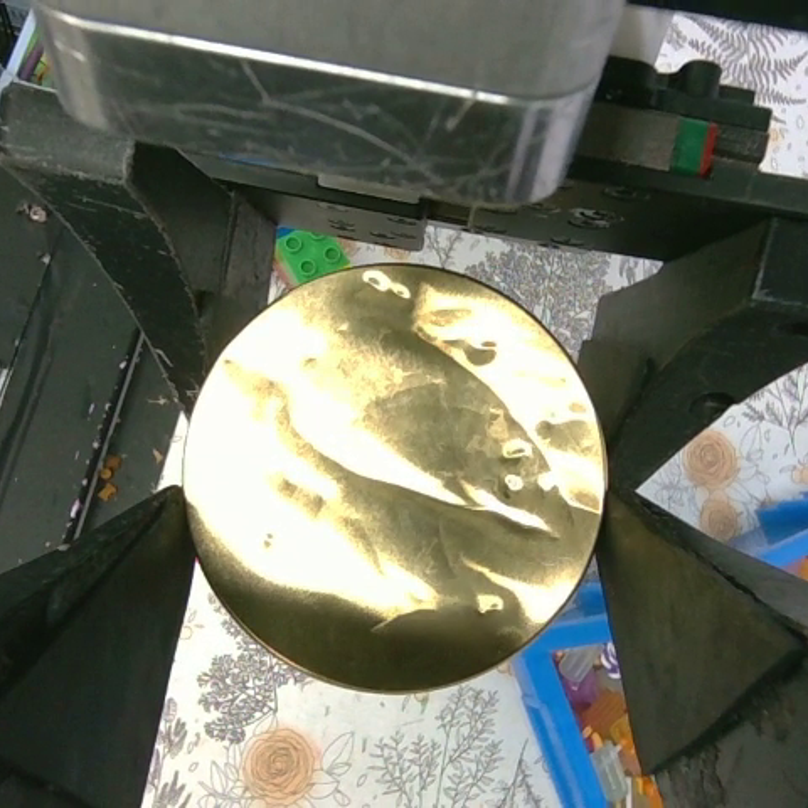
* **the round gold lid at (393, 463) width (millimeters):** 79
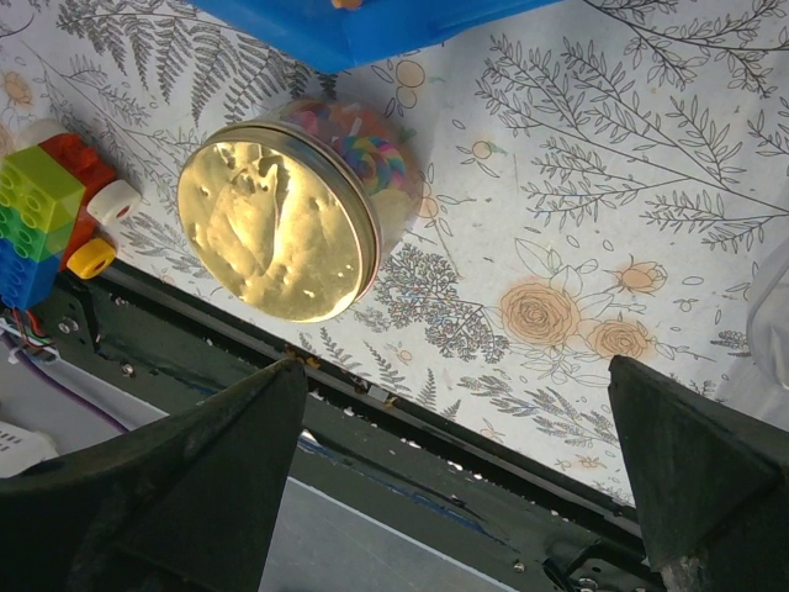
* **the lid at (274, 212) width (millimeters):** 79
